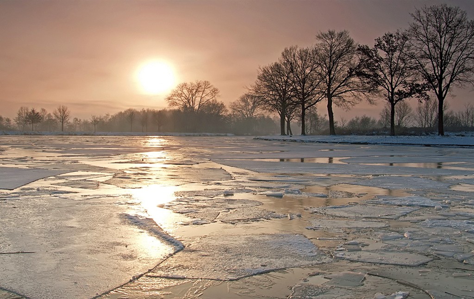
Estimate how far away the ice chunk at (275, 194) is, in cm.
626.2
